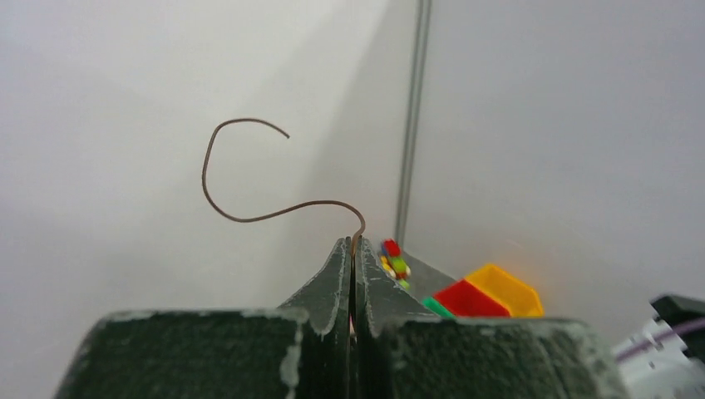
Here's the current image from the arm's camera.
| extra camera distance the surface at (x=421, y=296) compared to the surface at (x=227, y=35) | 0.42 meters. |
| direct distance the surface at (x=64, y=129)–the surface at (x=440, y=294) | 0.81 meters. |
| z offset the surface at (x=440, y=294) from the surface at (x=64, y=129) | 0.43 meters. |
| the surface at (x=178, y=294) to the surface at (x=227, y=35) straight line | 0.48 meters. |
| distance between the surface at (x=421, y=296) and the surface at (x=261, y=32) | 0.76 meters. |
